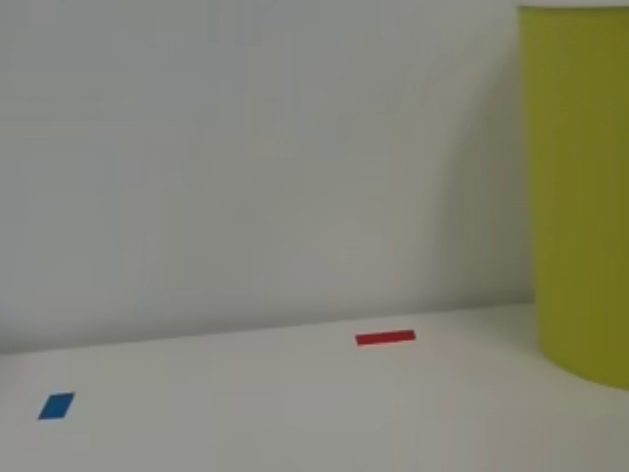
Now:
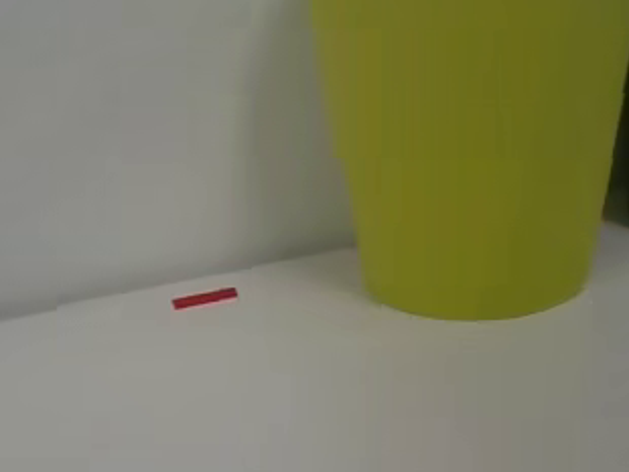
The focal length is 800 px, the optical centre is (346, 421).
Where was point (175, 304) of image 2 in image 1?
[357, 340]
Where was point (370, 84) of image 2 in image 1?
[569, 161]
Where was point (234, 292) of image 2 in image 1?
[412, 335]
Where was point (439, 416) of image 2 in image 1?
out of view
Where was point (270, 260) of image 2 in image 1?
[450, 308]
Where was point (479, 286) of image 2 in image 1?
out of view
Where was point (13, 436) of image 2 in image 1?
[206, 440]
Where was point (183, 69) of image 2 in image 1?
[396, 130]
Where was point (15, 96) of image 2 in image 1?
[247, 143]
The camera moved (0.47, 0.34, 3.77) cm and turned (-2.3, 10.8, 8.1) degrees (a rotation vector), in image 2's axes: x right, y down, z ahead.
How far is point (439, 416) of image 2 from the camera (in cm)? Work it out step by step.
In image 1: out of view, so can't triangulate
Depth ≈ 41.4 cm
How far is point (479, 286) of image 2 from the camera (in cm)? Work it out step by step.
In image 1: out of view, so can't triangulate
Depth ≈ 48.4 cm
